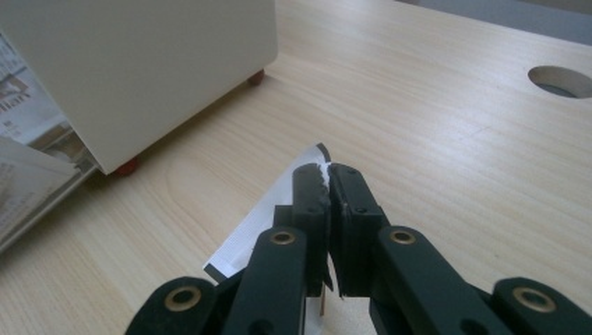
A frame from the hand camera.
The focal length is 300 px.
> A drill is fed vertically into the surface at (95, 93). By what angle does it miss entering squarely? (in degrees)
About 89 deg
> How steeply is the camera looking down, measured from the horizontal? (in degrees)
About 49 deg
